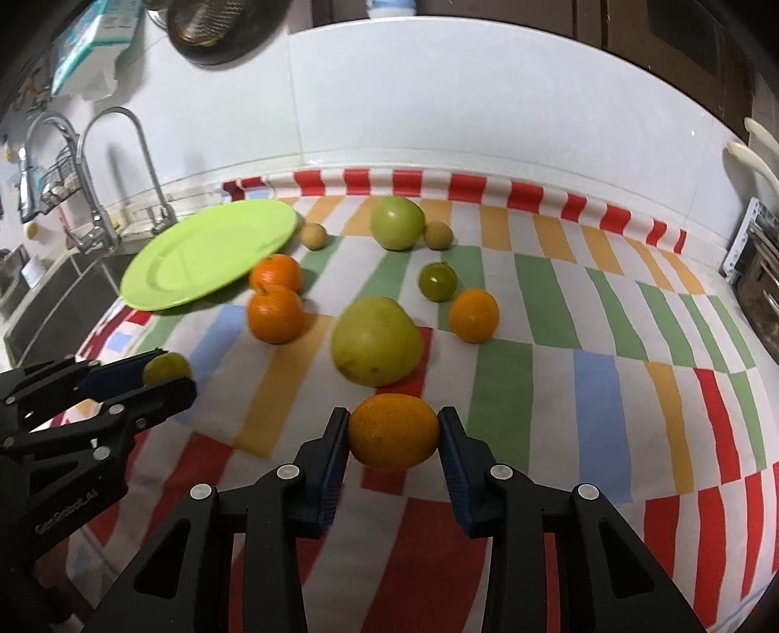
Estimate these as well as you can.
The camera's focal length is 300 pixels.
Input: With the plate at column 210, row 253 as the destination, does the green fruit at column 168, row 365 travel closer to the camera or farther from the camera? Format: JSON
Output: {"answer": "farther"}
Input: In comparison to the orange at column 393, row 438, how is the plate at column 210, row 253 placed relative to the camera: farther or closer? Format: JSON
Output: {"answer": "farther"}
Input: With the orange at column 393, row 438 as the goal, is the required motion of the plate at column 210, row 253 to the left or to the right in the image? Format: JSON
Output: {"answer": "right"}
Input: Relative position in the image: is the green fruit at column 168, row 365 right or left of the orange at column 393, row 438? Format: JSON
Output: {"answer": "left"}
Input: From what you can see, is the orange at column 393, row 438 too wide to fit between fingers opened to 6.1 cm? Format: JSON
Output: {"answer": false}
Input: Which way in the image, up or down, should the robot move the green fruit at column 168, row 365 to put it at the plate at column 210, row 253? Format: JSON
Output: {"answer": "up"}
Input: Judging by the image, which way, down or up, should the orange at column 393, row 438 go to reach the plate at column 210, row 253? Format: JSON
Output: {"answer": "up"}
